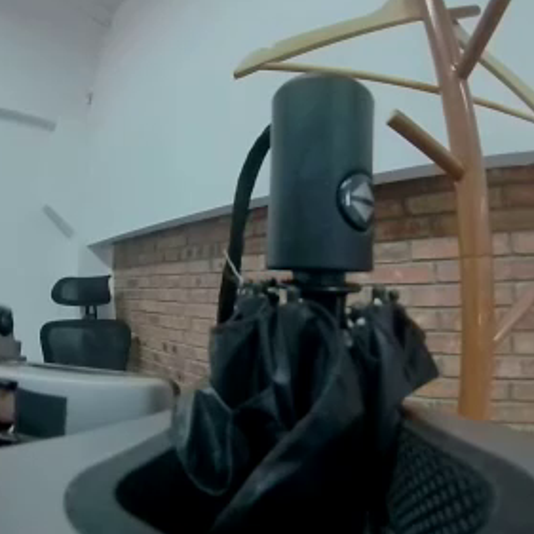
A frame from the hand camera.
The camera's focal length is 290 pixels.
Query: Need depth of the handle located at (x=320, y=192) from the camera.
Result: The handle located at (x=320, y=192) sits about 3.6 in away.
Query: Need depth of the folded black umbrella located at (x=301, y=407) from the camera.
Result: The folded black umbrella located at (x=301, y=407) sits about 3.0 in away.
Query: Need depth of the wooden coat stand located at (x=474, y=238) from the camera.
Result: The wooden coat stand located at (x=474, y=238) sits about 9.7 in away.
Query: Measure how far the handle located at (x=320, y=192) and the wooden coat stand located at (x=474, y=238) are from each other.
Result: Just about 8.7 in.
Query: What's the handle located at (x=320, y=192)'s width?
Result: Looks like 1.4 in.
